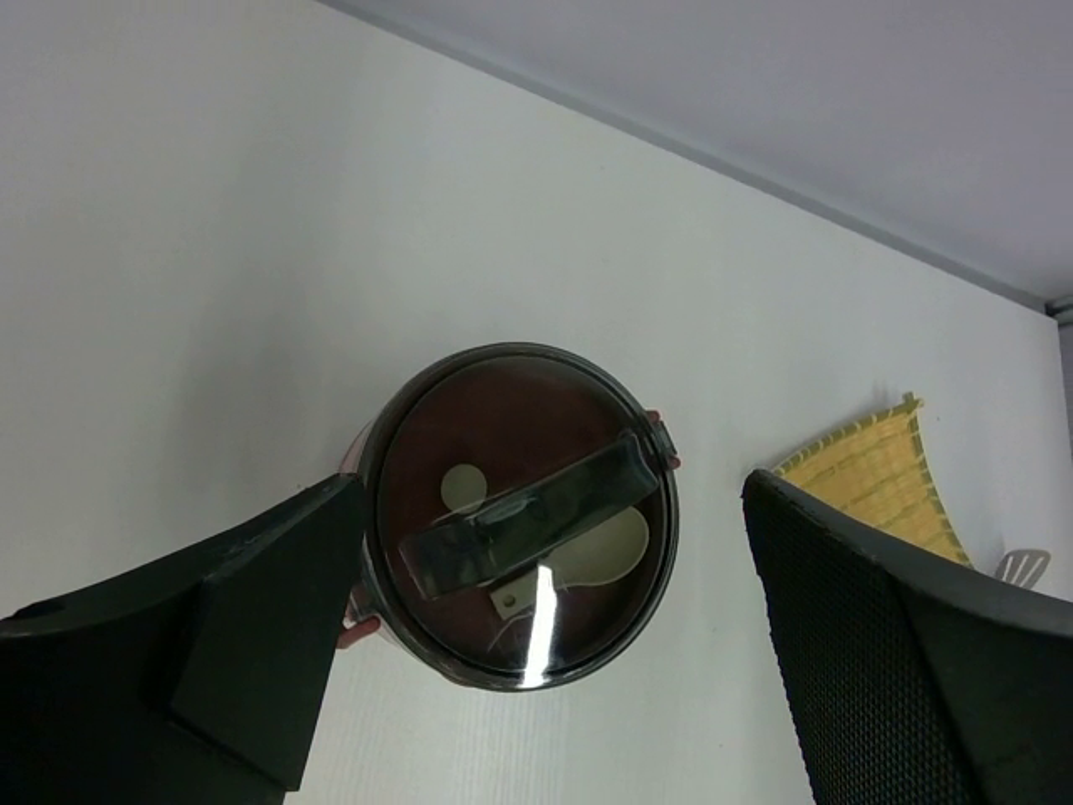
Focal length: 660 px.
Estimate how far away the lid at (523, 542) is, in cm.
26.8
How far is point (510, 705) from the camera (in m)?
0.43
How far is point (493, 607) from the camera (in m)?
0.26
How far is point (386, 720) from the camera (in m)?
0.40
